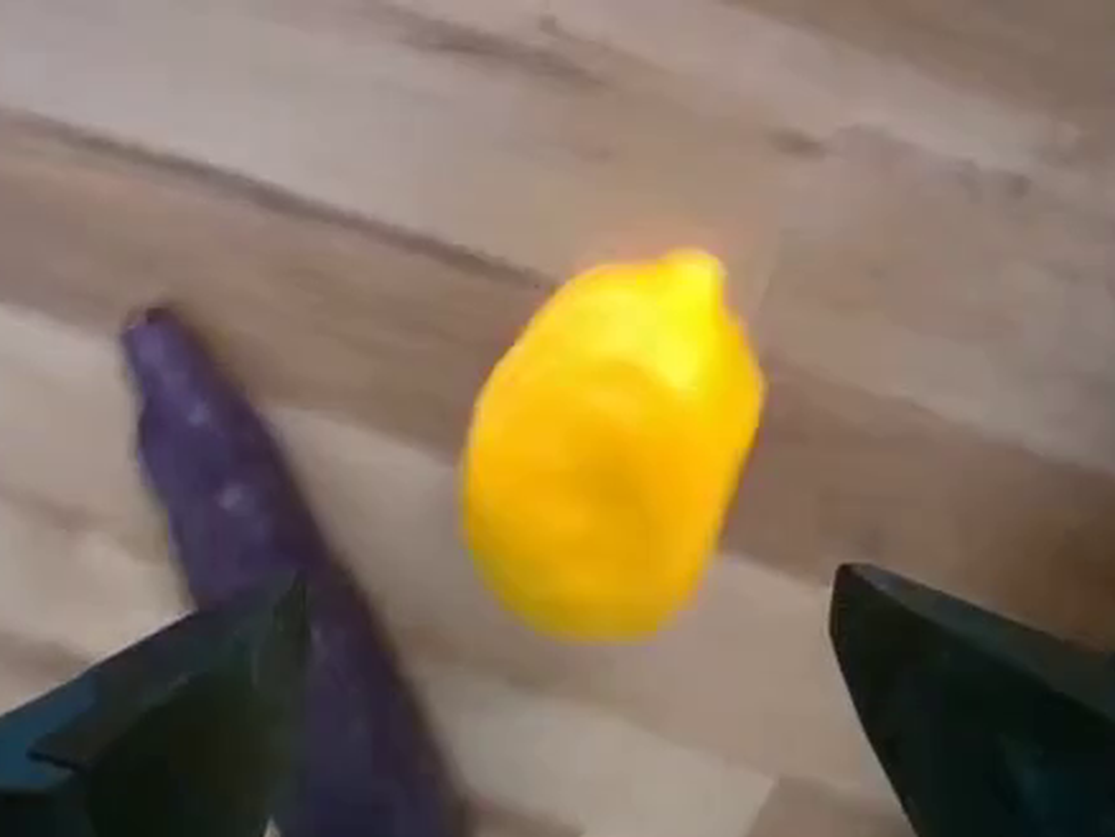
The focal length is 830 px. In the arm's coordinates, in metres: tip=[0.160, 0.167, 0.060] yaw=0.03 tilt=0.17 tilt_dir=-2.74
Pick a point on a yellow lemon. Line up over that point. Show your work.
Yellow lemon: pixel (607, 471)
Going straight down, the gripper lands at: (602, 516)
Error right in the image ≈ 0.000 m
Error up in the image ≈ 0.008 m
Image right, in the arm's axes = (cos(yaw), sin(yaw)) = (cos(0.03), sin(0.03)) = (1.000, 0.030)
Image up, in the arm's axes = (-sin(yaw), cos(yaw)) = (-0.030, 1.000)
Move = error right * image right + error up * image up = 0.000 * (1.000, 0.030) + 0.008 * (-0.030, 1.000) = (0.000, 0.008) m
Target = tip + move = (0.160, 0.167) + (0.000, 0.008) = (0.160, 0.175) m
Length of the move = sqrt(0.000^2 + 0.008^2) = 0.008 m
Lined up before the move (within 0.02 m)? 0.008 < 0.02, so yes
